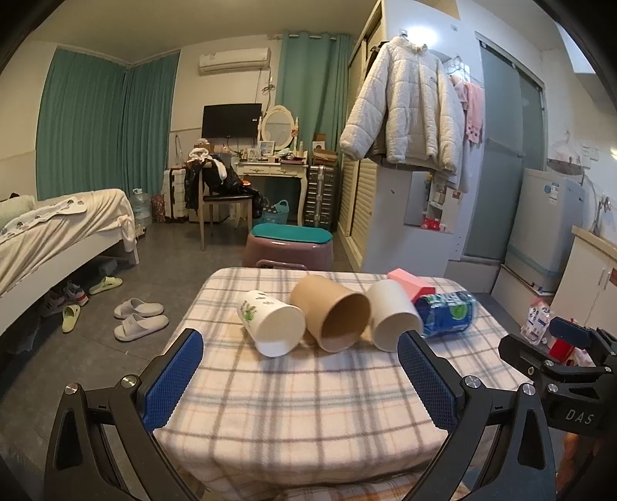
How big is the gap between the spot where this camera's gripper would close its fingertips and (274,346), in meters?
0.169

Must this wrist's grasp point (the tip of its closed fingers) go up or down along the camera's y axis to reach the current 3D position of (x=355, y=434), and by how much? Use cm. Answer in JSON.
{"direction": "down", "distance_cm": 13.7}

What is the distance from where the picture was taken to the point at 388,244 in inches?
53.07

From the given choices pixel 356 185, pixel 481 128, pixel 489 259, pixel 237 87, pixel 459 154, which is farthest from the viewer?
pixel 237 87

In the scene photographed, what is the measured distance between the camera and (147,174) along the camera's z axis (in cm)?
277.1

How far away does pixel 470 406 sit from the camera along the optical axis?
0.164 feet

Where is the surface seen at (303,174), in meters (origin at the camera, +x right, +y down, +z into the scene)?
(0.035, -0.912, 2.279)

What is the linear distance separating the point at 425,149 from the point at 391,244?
0.601 meters

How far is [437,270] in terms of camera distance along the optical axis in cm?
141.3

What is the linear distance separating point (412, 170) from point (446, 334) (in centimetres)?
108.8

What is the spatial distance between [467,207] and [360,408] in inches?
61.97

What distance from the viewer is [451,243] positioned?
53.87 inches

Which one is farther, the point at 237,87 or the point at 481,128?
the point at 237,87

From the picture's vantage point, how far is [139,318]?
0.957 m

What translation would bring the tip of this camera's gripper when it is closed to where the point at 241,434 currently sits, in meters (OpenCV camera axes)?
(-0.057, 0.131, 0.052)

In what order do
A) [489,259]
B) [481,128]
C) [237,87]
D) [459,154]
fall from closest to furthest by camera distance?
[459,154] → [481,128] → [489,259] → [237,87]

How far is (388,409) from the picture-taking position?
0.712 ft

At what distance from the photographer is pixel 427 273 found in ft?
4.667

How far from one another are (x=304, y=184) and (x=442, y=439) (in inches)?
93.53

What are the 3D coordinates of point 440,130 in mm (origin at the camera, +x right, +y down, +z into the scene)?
(692, -655, 875)

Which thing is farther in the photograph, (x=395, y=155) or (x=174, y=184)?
(x=174, y=184)

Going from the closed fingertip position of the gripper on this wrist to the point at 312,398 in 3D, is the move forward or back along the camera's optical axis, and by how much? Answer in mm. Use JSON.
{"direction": "forward", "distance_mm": 103}

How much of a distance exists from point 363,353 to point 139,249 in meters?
2.191

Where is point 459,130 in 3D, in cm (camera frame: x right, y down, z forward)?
(82.1, -68.9, 86.4)

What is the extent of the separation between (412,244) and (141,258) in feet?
6.662

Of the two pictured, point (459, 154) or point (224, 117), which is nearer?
point (459, 154)

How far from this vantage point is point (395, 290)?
0.324m
